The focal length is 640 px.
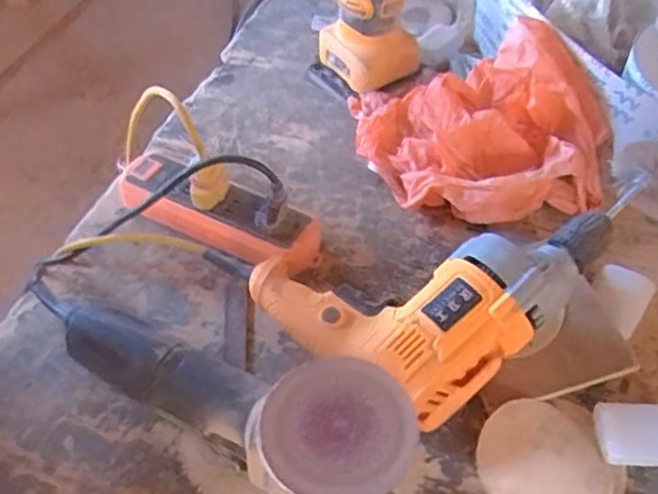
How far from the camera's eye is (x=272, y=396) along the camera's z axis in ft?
1.31

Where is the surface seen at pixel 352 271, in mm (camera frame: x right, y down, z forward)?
(21, 22, 588)

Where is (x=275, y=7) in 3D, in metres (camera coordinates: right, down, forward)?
(-0.073, -0.328, 0.878)

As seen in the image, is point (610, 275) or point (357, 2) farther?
point (357, 2)

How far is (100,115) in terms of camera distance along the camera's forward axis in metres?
1.84

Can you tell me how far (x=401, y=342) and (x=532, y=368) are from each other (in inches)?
4.44

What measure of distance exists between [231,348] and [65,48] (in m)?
1.97

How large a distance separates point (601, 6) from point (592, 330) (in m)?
0.37

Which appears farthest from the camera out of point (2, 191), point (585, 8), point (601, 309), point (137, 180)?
point (2, 191)

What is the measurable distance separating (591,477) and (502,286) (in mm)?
145

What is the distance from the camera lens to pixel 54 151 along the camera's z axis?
1.76m

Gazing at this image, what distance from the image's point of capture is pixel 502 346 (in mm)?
476

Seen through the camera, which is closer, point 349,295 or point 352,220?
point 349,295

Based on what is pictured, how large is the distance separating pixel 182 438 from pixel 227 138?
34.4 cm

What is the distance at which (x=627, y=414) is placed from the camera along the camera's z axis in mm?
477

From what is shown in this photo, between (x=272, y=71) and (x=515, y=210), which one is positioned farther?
(x=272, y=71)

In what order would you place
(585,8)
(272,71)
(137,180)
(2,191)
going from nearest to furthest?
(137,180)
(585,8)
(272,71)
(2,191)

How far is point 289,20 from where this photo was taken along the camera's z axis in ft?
2.83

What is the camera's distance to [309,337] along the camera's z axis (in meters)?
0.51

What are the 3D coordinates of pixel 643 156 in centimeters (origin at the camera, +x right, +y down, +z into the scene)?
(25.3, -7.3, 51.6)

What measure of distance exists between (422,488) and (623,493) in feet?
0.47

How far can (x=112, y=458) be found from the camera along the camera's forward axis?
47.9 centimetres

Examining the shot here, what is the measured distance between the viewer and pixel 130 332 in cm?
48.3
